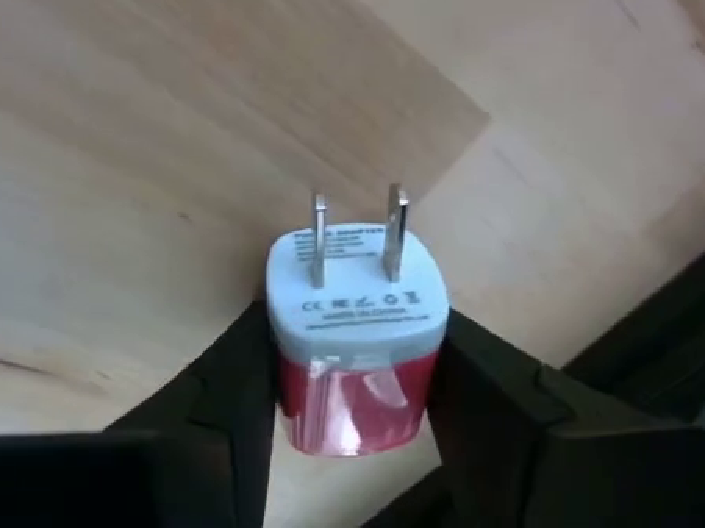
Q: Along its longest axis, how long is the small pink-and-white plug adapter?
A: About 4.2 cm.
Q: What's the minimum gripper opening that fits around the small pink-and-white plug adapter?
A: I'd put it at 2.8 cm.
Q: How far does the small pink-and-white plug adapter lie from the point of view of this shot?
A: The small pink-and-white plug adapter sits about 8.4 cm away.
